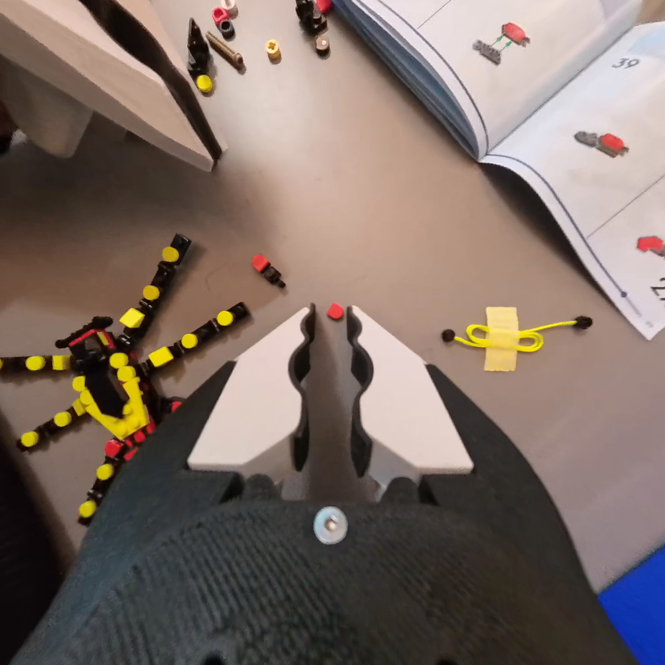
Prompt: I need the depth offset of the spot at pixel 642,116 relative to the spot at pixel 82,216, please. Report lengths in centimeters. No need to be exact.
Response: -4 centimetres

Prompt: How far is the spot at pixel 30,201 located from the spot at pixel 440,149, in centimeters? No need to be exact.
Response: 24 centimetres

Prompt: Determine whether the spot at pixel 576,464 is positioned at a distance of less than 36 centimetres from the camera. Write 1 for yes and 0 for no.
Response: 1

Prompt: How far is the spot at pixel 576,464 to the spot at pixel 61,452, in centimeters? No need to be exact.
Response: 29 centimetres

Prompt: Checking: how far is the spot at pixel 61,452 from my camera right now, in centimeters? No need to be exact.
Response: 17 centimetres

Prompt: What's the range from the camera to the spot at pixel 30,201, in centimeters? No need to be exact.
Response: 17 centimetres

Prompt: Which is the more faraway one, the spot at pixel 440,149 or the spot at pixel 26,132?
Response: The spot at pixel 440,149

